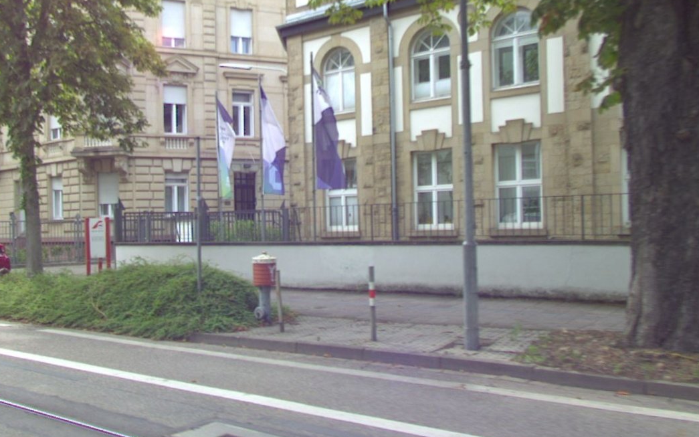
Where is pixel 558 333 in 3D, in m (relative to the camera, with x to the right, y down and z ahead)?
(2.53, 1.38, 8.71)

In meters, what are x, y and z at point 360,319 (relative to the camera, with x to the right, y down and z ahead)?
(0.16, 1.55, 10.69)

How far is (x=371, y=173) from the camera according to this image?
68.2 feet

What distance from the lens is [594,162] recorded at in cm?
1752

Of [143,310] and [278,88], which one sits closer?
[143,310]

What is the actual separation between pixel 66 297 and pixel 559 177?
12367 millimetres

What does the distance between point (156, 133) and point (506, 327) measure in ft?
75.4

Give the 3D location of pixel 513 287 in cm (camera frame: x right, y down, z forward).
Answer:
(283, 118, 1233)

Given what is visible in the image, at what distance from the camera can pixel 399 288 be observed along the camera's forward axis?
13.5m

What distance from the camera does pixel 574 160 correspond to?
58.0 ft

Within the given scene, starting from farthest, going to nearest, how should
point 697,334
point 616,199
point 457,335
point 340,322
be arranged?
point 616,199
point 340,322
point 457,335
point 697,334

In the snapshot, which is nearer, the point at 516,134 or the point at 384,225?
the point at 516,134

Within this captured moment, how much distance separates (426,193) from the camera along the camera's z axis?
20235 mm

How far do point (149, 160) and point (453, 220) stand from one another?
1484 centimetres

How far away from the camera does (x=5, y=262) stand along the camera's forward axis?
51.1 ft

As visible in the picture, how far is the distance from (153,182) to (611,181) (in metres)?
18.9

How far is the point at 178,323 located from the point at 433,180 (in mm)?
11468

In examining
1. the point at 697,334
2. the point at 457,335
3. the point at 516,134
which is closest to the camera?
the point at 697,334

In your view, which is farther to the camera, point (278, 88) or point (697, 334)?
point (278, 88)

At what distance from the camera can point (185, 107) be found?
29.9 meters

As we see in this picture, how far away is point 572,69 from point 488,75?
2174mm

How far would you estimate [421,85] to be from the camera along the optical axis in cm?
2020

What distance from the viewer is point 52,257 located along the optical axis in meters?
29.7
